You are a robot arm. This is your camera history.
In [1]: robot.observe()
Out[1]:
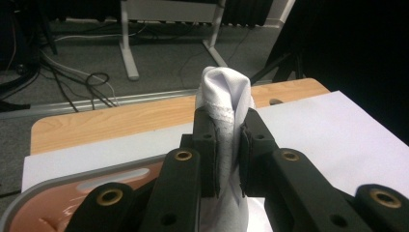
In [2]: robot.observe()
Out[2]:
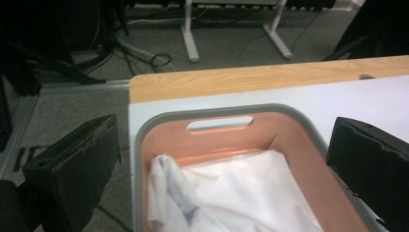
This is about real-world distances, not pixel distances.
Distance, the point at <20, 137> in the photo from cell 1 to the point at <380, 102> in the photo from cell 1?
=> 173.6cm.
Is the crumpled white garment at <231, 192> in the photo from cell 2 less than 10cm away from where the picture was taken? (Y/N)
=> N.
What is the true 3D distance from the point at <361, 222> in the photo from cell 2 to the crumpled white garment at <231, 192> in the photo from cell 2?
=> 12.7cm.
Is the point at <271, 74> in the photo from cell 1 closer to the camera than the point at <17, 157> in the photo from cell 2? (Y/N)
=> N.
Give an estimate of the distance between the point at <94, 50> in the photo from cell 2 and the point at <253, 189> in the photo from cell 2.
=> 150.4cm.
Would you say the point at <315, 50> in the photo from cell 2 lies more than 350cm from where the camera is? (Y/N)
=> N.
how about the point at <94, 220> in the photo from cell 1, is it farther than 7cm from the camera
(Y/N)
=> N.
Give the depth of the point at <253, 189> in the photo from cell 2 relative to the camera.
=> 26.0cm.
